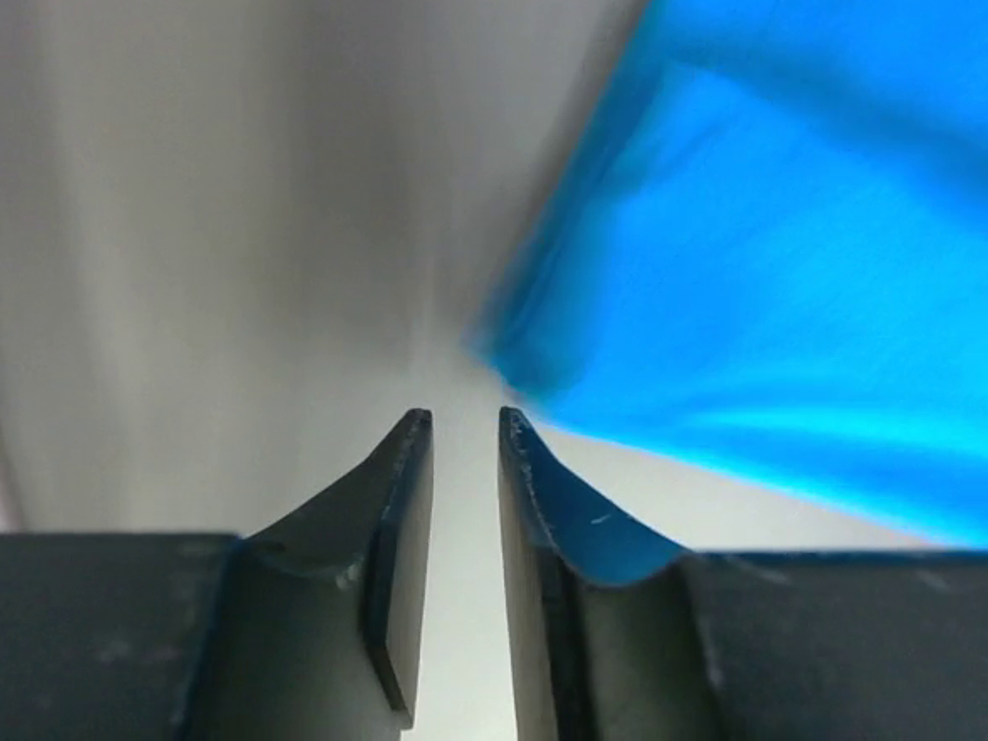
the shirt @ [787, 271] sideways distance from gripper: Right: 6.7 centimetres
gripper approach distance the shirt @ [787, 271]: 1.8 centimetres
